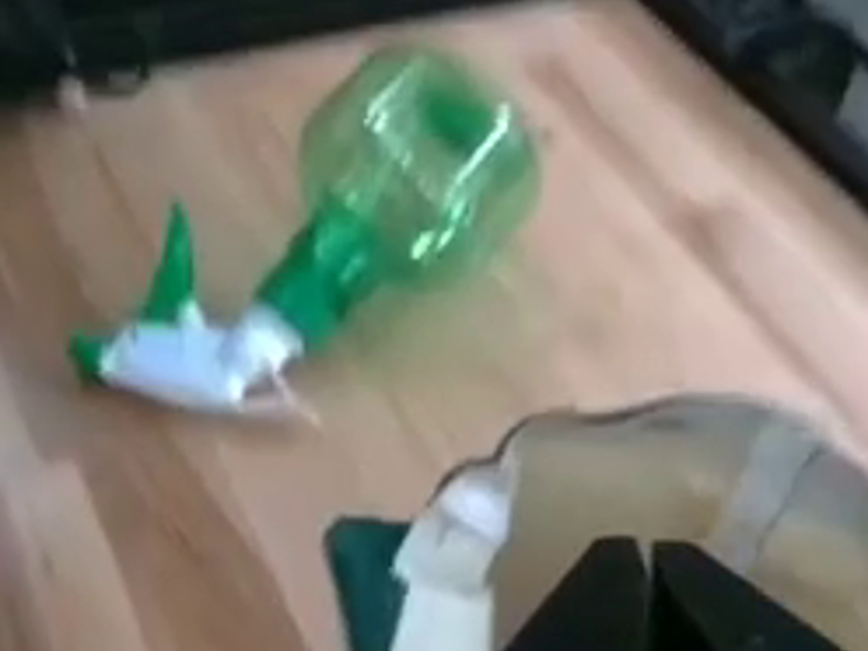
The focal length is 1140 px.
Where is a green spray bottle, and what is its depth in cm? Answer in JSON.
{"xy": [418, 162], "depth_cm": 42.9}
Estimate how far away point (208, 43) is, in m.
0.565
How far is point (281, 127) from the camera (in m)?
0.537
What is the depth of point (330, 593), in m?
0.372
